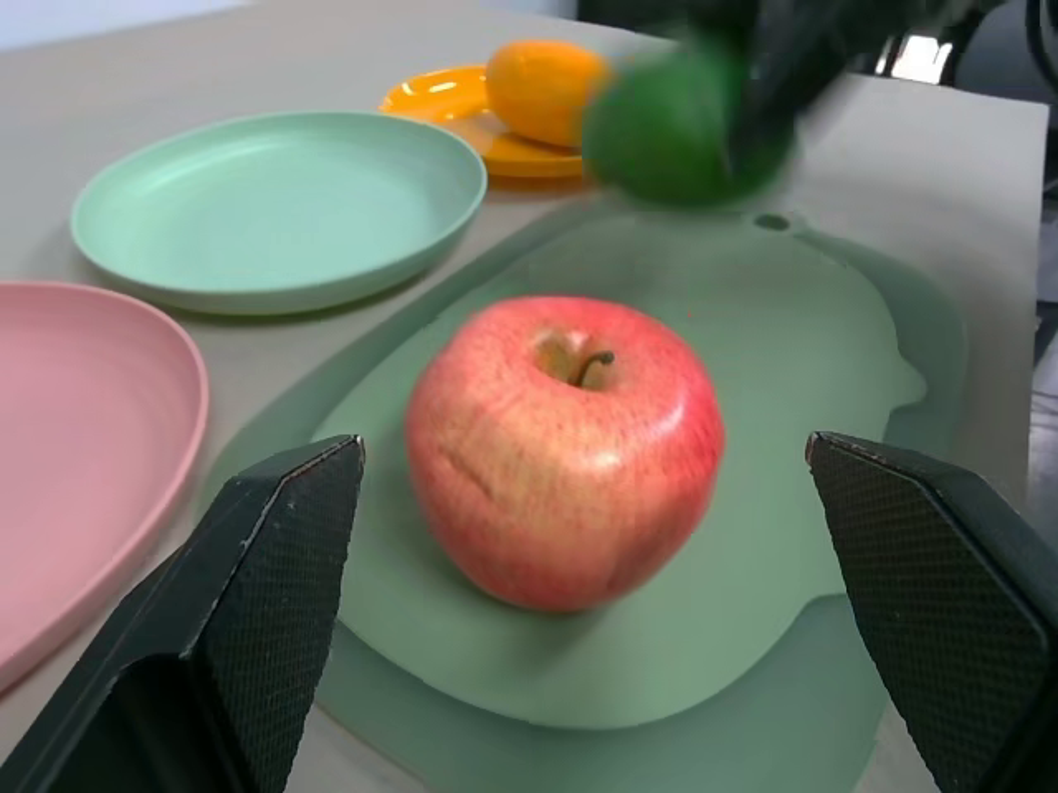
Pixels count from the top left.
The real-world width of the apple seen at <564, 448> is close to 7.8 cm.
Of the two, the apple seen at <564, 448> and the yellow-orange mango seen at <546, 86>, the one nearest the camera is the apple.
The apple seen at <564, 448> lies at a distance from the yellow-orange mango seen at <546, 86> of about 31.8 cm.
